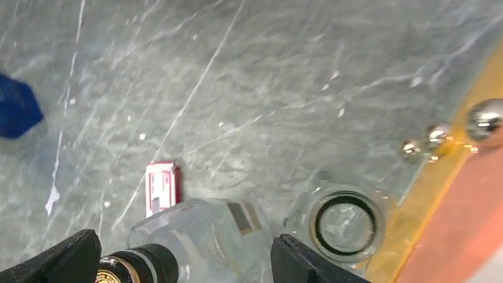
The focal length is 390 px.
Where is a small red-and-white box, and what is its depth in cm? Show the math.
Position in the image: (163, 173)
Endpoints: (146, 189), (179, 189)
Size in pixels = 179 - 146 = 33 px
Real size ~ 3.9 cm
Depth = focal length * real size / size in pixels = 390 * 3.9 / 33 = 46.1 cm
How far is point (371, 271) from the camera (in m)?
0.271
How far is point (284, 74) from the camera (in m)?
0.419
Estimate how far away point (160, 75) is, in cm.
46.3
